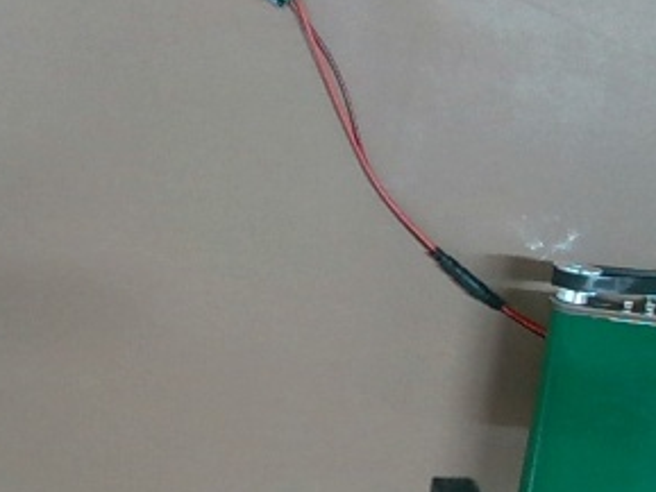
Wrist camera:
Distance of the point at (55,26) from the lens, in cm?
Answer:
53.8 cm
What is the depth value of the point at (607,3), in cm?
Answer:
57.8 cm
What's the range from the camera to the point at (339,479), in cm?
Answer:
62.4 cm
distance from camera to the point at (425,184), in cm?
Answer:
58.8 cm
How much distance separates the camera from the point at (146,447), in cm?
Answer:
60.3 cm
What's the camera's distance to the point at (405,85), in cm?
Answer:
57.3 cm
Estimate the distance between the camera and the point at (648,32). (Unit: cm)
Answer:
58.5 cm
